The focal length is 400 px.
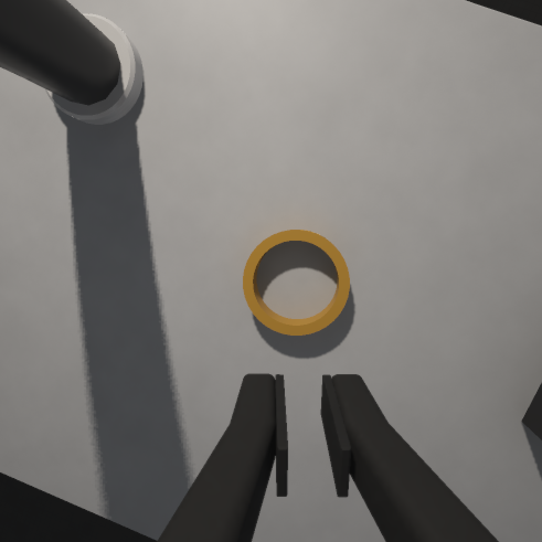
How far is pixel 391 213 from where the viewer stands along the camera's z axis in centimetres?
36.2

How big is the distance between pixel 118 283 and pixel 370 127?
279 mm

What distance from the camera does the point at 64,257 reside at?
399 millimetres

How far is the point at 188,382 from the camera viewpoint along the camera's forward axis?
401 mm

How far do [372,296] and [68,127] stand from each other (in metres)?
0.330

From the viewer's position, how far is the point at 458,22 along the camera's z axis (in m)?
0.339

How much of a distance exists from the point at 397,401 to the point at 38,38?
40.1 cm

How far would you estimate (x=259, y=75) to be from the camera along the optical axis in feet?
1.182

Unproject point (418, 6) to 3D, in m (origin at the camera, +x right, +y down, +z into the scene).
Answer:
(0.125, -0.223, 0.341)

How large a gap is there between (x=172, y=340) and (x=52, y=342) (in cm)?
12.9

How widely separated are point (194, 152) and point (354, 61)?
0.163 m

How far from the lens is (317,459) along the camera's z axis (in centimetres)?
39.6

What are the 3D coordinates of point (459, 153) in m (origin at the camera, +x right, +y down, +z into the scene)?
(0.164, -0.102, 0.351)

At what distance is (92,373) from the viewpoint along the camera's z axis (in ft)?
1.346

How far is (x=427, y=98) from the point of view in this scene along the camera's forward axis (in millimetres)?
348

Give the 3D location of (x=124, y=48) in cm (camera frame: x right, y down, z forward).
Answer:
(-12.8, -19.4, 35.0)

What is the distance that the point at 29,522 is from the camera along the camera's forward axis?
1.159 m

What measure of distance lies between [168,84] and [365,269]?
249 mm
